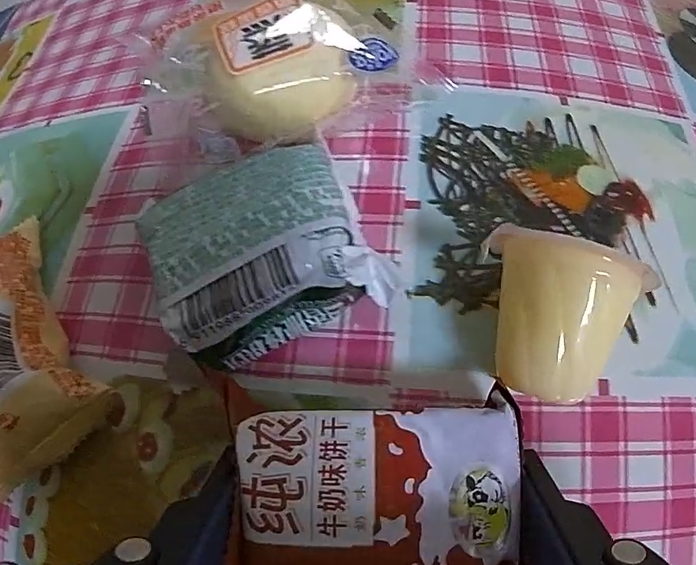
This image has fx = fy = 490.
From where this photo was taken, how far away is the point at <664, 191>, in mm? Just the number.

154

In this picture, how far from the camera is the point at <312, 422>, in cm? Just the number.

9.8

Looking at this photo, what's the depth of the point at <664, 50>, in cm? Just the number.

18.6

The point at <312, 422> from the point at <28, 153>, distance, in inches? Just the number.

8.5

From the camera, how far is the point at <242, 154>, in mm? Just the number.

153

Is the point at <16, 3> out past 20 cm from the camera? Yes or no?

yes

